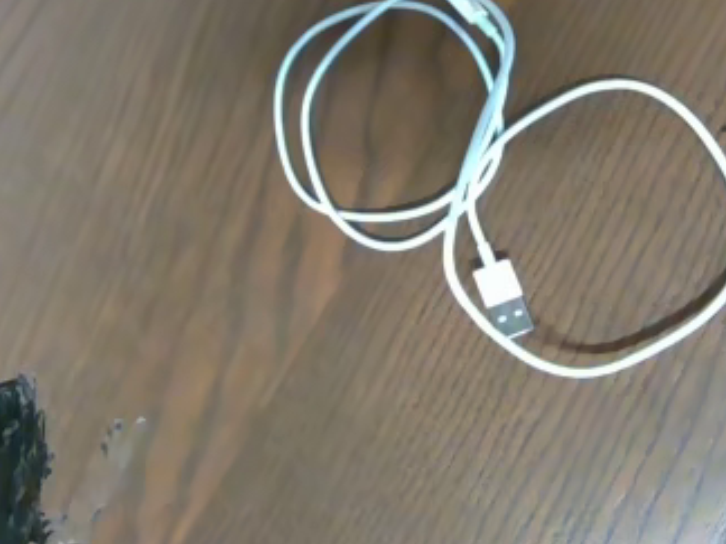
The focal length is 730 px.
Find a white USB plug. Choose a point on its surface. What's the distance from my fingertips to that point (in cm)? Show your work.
Where the fingertips would meet: at (388, 454), depth ≈ 9.5 cm
White USB plug: at (503, 301), depth ≈ 25.7 cm
Forward = object depth - fingertip depth = 25.7 - 9.5 = 16.2 cm
Right of the fingertips ≈ 4.0 cm
Down from the fingertips ≈ 0.5 cm
Straight-line distance = sqrt(forward^2 + right^2 + down^2) = sqrt(16.2^2 + 4.0^2 + 0.5^2) = 16.7 cm
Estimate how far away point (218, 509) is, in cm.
28.7
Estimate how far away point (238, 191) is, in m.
0.299
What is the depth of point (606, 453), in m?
0.241
